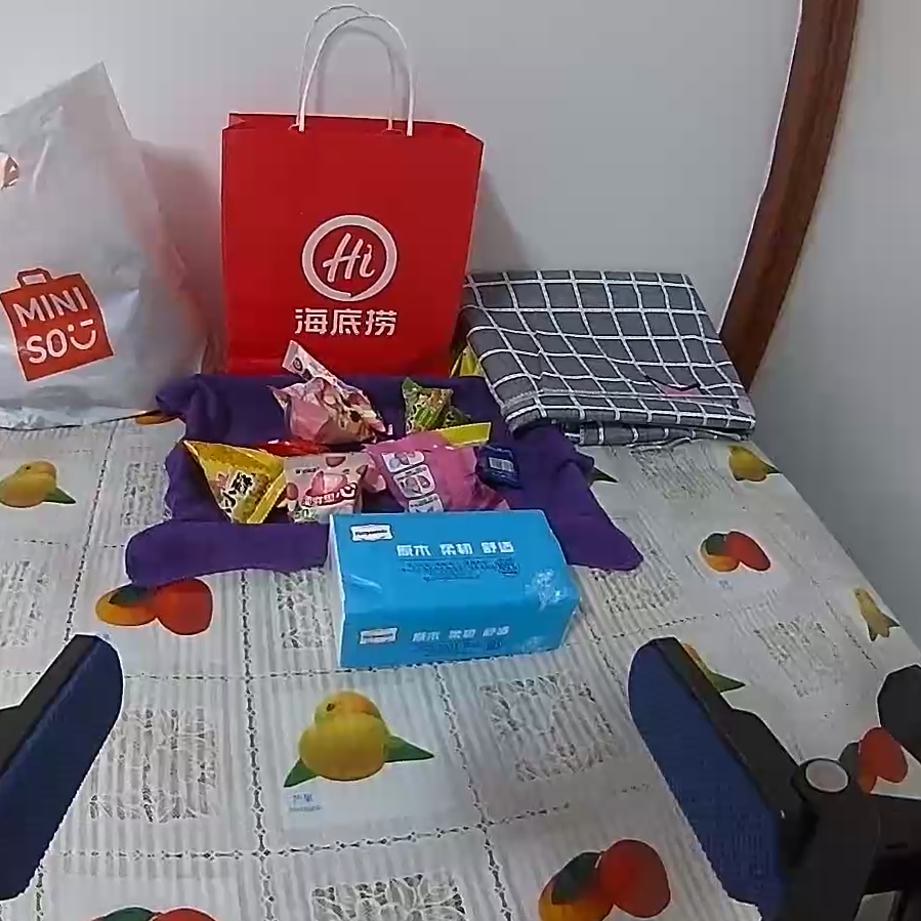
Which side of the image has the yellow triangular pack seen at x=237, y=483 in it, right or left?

left

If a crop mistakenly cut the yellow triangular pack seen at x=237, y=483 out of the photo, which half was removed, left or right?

left

